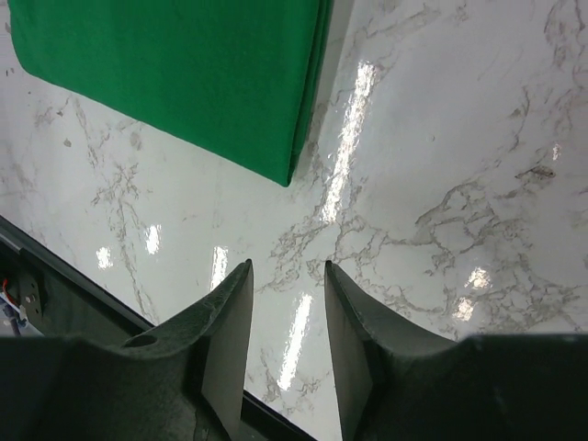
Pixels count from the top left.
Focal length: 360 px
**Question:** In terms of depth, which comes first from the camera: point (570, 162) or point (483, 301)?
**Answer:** point (570, 162)

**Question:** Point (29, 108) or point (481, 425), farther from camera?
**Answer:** point (29, 108)

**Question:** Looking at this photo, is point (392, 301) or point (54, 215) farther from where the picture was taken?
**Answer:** point (54, 215)

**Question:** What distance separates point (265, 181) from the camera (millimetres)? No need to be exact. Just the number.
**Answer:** 213

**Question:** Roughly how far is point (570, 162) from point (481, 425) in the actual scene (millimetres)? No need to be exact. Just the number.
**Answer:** 142

